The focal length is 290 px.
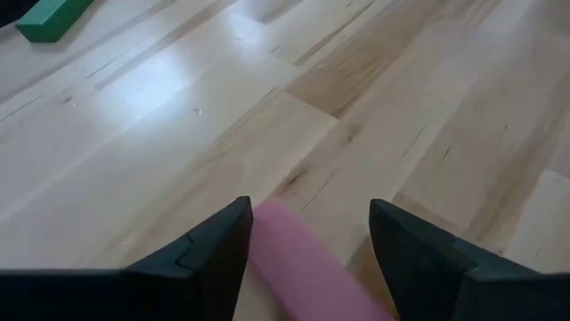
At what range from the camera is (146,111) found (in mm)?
143

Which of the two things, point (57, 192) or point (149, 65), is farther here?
point (149, 65)

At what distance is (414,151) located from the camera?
0.118 meters

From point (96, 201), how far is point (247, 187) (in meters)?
0.064

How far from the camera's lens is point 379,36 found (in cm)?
15.7

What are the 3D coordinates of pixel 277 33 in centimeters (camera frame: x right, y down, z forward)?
(-0.5, -7.5, 16.6)

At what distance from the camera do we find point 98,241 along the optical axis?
0.110 m

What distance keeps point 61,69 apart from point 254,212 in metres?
0.151

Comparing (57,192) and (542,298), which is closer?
(542,298)

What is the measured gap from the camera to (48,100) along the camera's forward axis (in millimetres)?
155

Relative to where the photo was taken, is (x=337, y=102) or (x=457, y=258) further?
(x=337, y=102)

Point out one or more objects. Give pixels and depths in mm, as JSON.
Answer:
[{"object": "pink block", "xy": [307, 272], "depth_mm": 97}]

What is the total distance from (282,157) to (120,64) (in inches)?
4.59

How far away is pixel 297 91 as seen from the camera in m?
0.140

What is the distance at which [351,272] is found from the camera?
9.6 centimetres

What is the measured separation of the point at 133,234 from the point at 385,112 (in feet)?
0.381

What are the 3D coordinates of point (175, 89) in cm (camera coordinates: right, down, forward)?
(-5.8, -3.8, 15.0)

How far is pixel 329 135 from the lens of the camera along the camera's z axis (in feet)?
0.409
